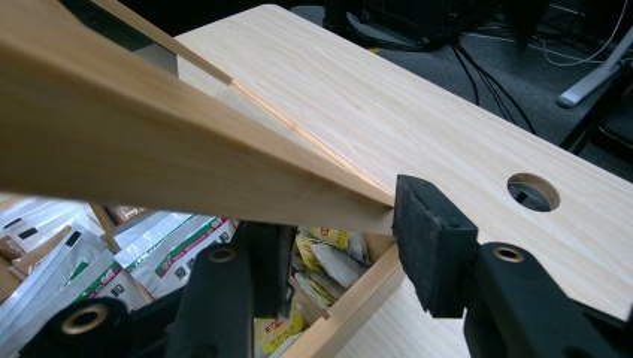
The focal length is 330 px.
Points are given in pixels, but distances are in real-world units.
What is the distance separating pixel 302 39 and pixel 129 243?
43.3 centimetres

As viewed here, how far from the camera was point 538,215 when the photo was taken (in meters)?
0.31

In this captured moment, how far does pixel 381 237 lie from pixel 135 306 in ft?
0.56

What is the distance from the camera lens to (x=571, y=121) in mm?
1340

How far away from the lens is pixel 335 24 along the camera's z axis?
161.3 centimetres

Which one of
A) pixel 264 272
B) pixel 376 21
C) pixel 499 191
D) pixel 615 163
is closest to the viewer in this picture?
pixel 264 272

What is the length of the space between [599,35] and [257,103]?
2.12 metres

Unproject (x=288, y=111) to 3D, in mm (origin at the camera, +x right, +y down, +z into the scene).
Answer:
(-33, -87, 412)

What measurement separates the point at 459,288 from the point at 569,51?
217.7cm

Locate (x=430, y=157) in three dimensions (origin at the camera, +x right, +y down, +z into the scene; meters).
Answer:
(0.129, -0.025, 0.360)

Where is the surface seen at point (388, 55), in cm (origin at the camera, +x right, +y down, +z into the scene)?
(38.2, -64.1, 167.1)

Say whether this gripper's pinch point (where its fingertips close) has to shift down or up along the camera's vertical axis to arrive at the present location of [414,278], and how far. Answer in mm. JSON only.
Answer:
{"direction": "down", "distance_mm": 18}

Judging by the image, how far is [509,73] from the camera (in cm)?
155.9

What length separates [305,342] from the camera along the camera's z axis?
17.3 cm

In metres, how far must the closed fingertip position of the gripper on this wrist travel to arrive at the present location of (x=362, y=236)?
0.13

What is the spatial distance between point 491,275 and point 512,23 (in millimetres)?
1944

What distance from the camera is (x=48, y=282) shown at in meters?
0.18

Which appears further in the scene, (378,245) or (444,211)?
(378,245)

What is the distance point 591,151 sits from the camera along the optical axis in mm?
1158

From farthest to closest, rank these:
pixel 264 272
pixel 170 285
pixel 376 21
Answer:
pixel 376 21
pixel 170 285
pixel 264 272

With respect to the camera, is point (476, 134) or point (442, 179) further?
point (476, 134)

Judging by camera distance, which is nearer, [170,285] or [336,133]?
[170,285]

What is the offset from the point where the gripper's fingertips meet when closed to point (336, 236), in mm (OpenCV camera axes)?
(7, 34, 128)

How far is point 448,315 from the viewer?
0.255 feet

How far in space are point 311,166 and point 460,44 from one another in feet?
6.50

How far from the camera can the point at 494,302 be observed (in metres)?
0.06

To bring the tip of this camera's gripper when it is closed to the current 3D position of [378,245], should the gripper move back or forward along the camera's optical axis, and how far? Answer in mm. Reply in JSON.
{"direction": "forward", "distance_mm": 121}
